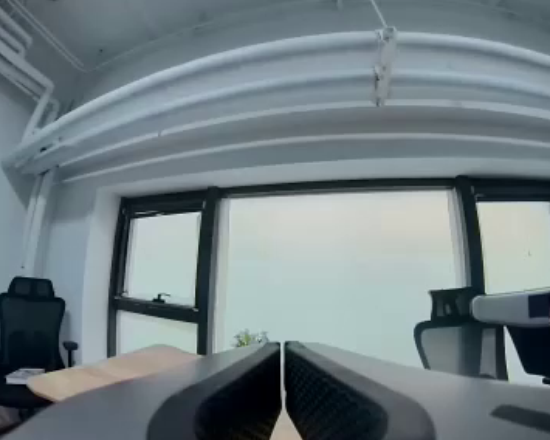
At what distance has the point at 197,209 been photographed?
168.2 centimetres

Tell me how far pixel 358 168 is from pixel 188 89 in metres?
0.967

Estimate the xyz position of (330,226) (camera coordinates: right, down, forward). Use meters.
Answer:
(0.356, 0.043, 1.464)

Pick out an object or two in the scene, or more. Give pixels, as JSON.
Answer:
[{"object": "windows", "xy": [336, 282]}]

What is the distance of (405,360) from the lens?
45.06 inches

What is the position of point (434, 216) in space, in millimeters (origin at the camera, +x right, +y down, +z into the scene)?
(1011, -33, 1308)

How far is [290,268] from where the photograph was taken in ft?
4.806

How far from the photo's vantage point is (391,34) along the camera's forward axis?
26.41 inches

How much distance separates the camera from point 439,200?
1324 millimetres

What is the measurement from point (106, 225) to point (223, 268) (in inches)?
43.06

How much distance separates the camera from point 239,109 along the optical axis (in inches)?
43.91

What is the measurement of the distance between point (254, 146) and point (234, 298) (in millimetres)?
989

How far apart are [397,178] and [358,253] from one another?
0.539 metres

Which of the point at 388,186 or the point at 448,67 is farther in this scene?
the point at 388,186

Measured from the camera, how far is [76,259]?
153.4 cm

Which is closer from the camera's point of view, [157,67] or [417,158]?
[417,158]

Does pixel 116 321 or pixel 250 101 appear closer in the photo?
pixel 250 101

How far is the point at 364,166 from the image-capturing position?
4.071 ft
